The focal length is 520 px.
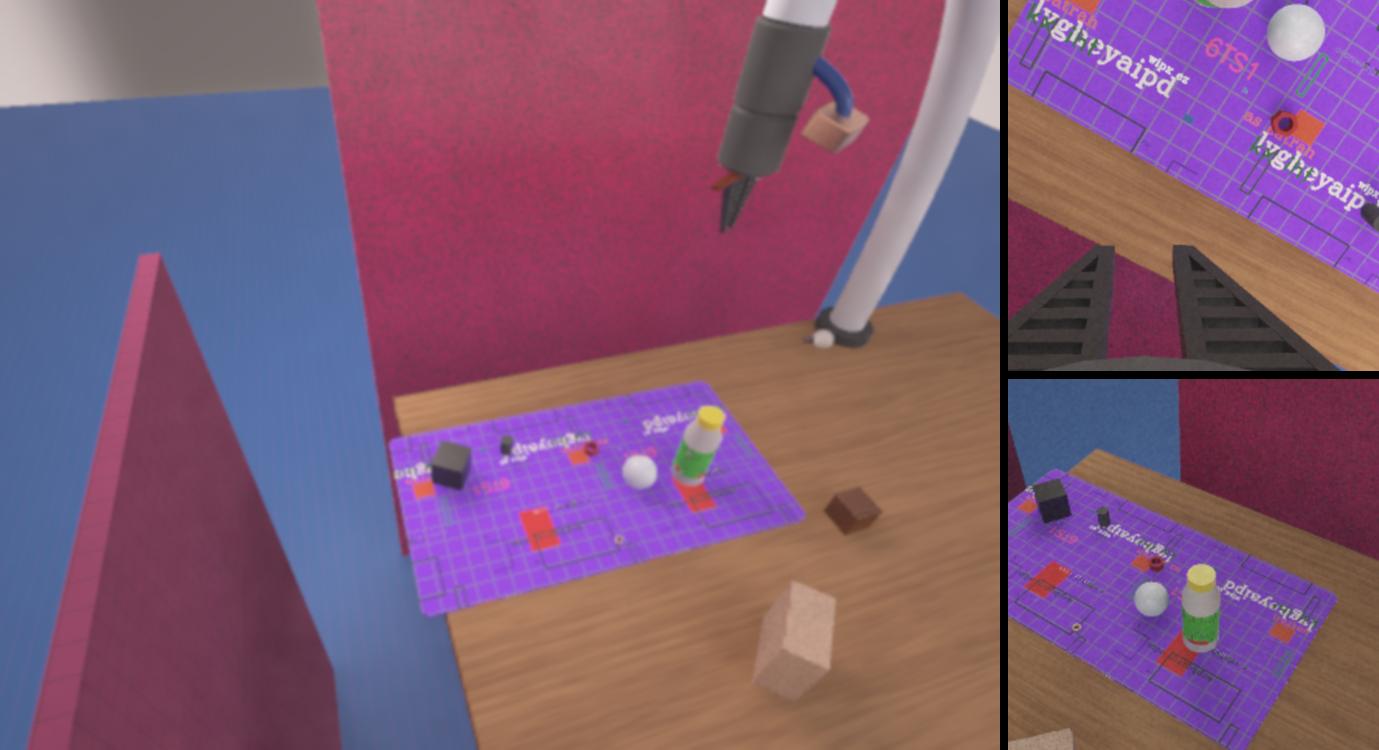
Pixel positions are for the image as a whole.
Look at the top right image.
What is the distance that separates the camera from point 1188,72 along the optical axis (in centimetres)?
42.2

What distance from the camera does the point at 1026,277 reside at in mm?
859

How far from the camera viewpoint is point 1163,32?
16.09 inches

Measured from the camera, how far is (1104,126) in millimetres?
429

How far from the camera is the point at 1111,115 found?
426 mm

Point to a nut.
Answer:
(1289, 127)

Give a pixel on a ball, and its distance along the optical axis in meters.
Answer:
(1295, 32), 0.381 meters

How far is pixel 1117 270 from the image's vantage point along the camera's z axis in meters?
1.062

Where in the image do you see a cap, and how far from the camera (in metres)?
[1377, 218], 0.458 metres

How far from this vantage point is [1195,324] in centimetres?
9.8
